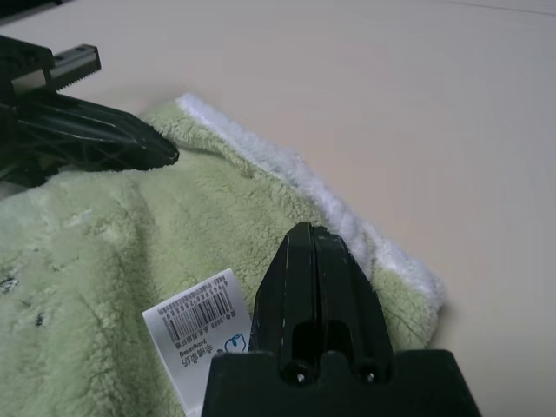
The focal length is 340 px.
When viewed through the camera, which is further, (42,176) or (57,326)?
(42,176)

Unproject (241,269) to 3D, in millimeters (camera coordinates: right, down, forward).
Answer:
(-10, 20, 115)

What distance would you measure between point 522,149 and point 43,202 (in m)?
0.229

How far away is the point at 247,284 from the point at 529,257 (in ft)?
0.366

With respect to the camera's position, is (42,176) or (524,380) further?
(42,176)

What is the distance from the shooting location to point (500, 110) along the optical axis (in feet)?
0.668

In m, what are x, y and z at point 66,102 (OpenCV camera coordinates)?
(-0.107, -0.055, 0.176)

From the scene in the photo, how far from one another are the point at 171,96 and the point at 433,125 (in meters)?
0.199

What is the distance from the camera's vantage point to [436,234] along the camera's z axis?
147mm

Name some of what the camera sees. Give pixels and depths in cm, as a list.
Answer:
- white label (200,334): 9.2 cm

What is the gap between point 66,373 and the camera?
89mm

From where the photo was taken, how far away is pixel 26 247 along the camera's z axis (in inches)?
4.87

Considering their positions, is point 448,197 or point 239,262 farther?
point 448,197

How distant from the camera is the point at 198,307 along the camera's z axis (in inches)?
3.71

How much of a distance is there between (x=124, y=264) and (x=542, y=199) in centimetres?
17.7

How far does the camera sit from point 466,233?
0.477ft

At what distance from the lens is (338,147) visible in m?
0.201

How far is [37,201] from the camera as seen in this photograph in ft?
0.459
